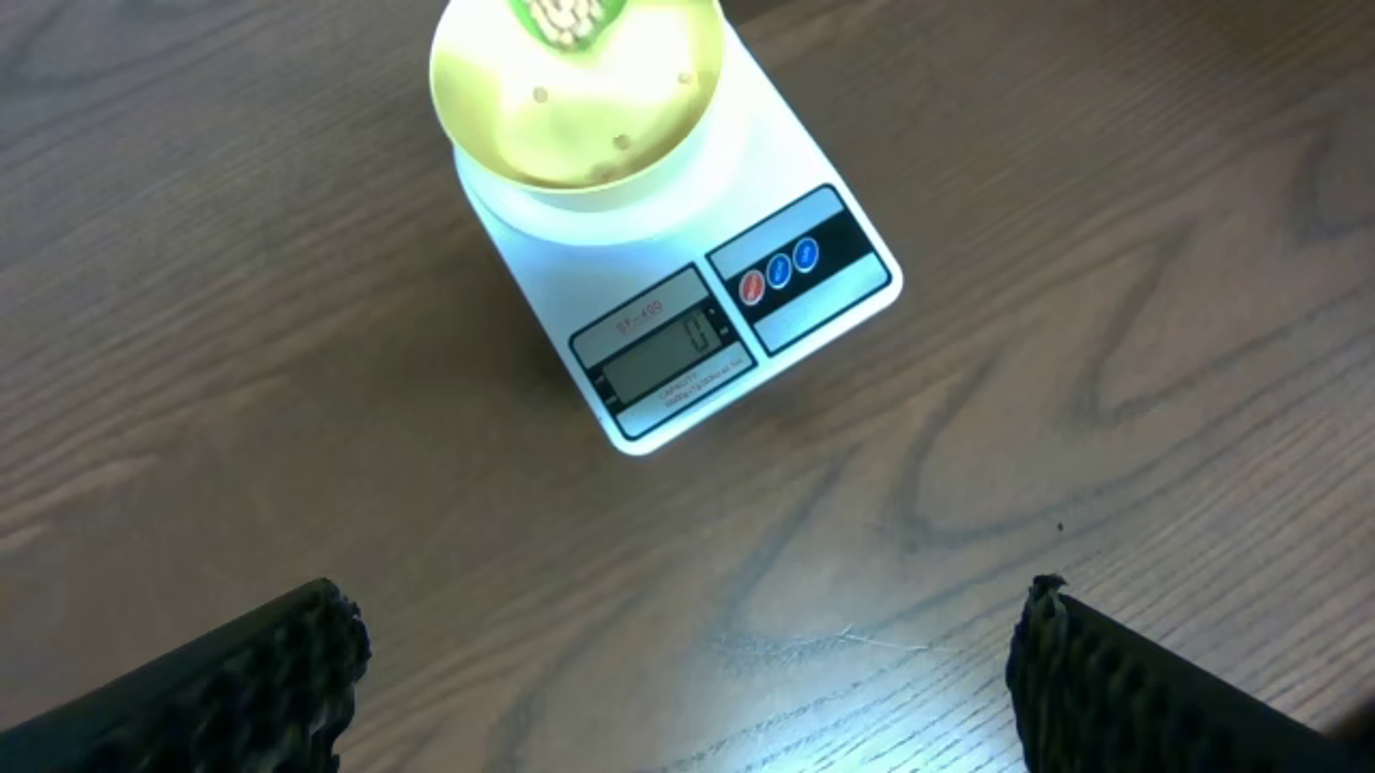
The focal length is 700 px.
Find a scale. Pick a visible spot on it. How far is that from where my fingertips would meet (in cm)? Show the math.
Where the fingertips would meet: pixel (686, 634), depth ≈ 9.5 cm
Scale: pixel (699, 278), depth ≈ 31.5 cm
Ahead = object depth - fingertip depth = 31.5 - 9.5 = 22.0 cm
Right of the fingertips ≈ 0.4 cm
Down from the fingertips ≈ -8.3 cm
Straight-line distance = √(ahead² + right² + down²) = √(22.0² + 0.4² + (-8.3)²) = 23.5 cm
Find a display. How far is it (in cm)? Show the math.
Position in the image: (684, 342)
Opposite edges: (613, 385), (710, 326)
Size in pixels = √((710 - 613)² + (385 - 326)²) = 114 px
Real size ≈ 5.1 cm
Distance from the camera = focal length × real size / size in pixels = 700 × 5.1 / 114 = 31.3 cm
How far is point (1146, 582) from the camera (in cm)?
29.5
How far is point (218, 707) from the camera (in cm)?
6.9
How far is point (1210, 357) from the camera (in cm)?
31.3
